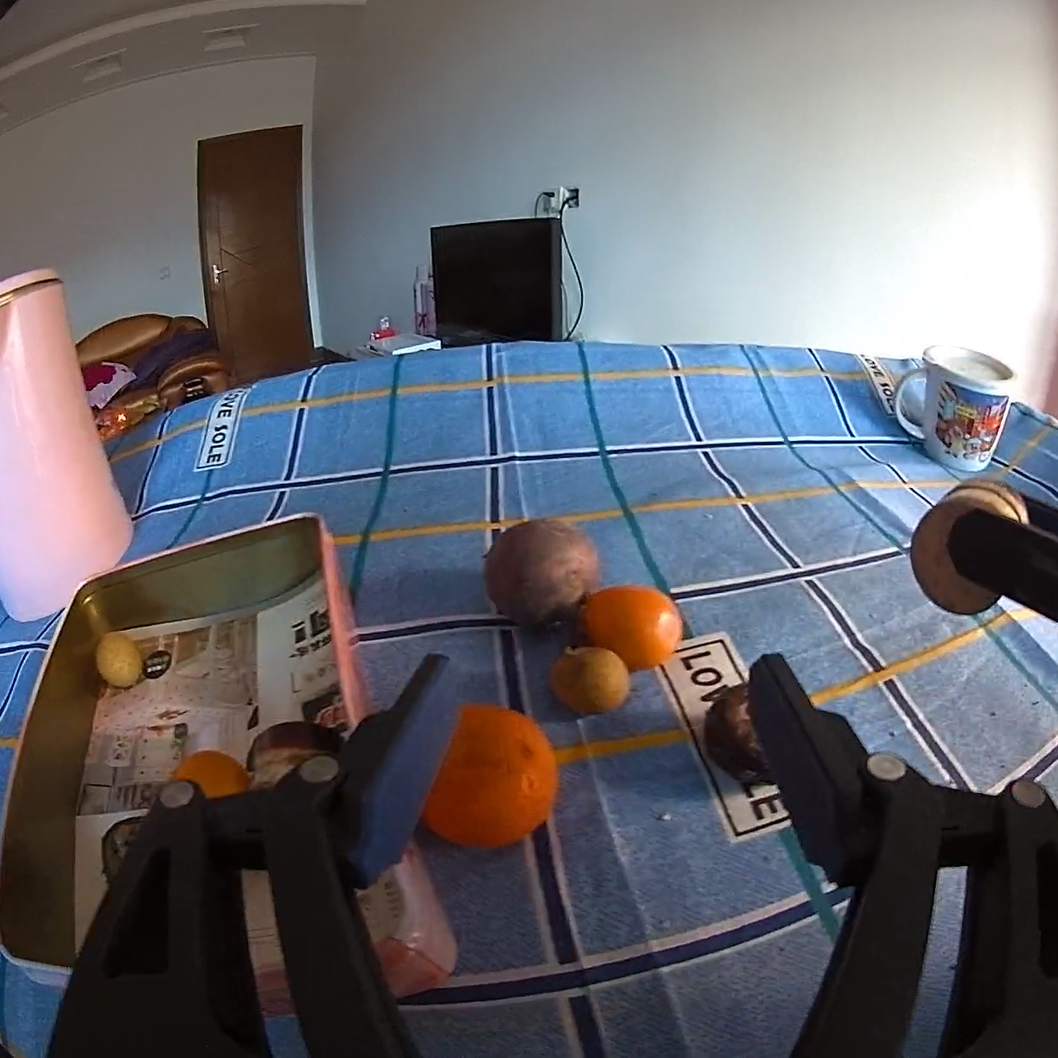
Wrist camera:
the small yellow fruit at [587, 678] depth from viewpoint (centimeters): 18.3
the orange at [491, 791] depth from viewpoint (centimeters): 13.0
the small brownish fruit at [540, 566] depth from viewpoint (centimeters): 21.1
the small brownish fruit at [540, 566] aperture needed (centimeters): 4.8
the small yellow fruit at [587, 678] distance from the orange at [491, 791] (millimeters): 61
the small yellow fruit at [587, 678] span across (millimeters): 28
